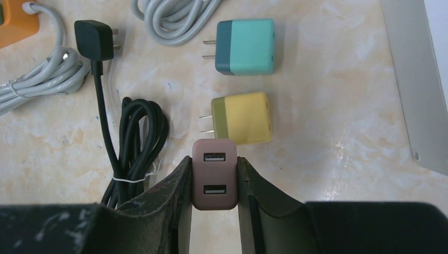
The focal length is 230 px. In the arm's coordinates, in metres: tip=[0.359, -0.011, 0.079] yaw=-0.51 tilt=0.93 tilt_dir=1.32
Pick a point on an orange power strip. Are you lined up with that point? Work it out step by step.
Orange power strip: at (19, 27)
Where the gripper would land if lowered straight down: (218, 160)
Error right in the picture ≈ -0.278 m
Error up in the picture ≈ 0.147 m
Picture right, in the arm's axes = (cos(yaw), sin(yaw)) = (cos(-0.51), sin(-0.51)) = (0.873, -0.488)
Picture up, in the arm's axes = (-sin(yaw), cos(yaw)) = (0.488, 0.873)
Move = error right × picture right + error up × picture up = -0.278 × (0.873, -0.488) + 0.147 × (0.488, 0.873) = (-0.171, 0.264) m
New position = tip + move = (0.359, -0.011) + (-0.171, 0.264) = (0.188, 0.253) m
Length of the move = √((-0.171)² + 0.264²) = 0.315 m
Lined up (within 0.02 m)? 0.315 ≥ 0.02, so no
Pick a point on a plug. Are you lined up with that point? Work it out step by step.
Plug: at (244, 55)
Where the gripper would land if lowered straight down: (218, 160)
Error right in the picture ≈ 0.010 m
Error up in the picture ≈ 0.079 m
Picture right, in the arm's axes = (cos(yaw), sin(yaw)) = (cos(-0.51), sin(-0.51)) = (0.873, -0.488)
Picture up, in the arm's axes = (-sin(yaw), cos(yaw)) = (0.488, 0.873)
Move = error right × picture right + error up × picture up = 0.010 × (0.873, -0.488) + 0.079 × (0.488, 0.873) = (0.047, 0.064) m
New position = tip + move = (0.359, -0.011) + (0.047, 0.064) = (0.406, 0.053) m
Length of the move = √(0.047² + 0.064²) = 0.079 m
Lined up (within 0.02 m)? 0.079 ≥ 0.02, so no
